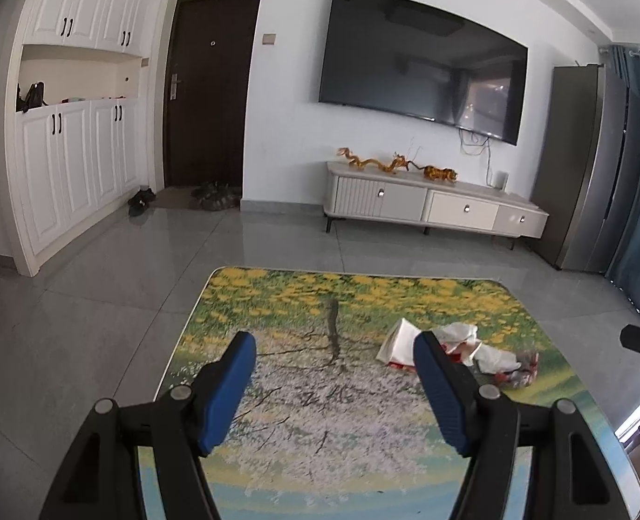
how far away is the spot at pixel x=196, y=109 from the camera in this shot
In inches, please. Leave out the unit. 85.5
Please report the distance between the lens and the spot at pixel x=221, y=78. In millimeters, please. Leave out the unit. 2041
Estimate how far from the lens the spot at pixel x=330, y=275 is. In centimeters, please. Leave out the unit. 51.9
